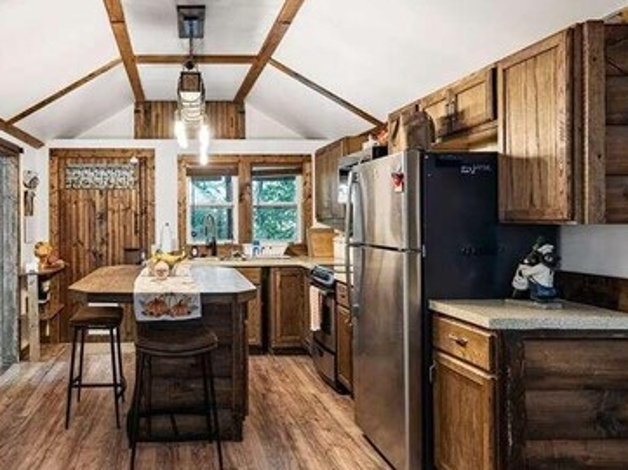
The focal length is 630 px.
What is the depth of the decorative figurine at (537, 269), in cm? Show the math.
Edge pixels: (539, 238), (539, 300)
True span ≈ 29.9 cm
Span in pixels = 300 − 238 = 62 px
Distance from the camera = focal length × true span / span in pixels = 630 × 29.9 / 62 = 303.8 cm
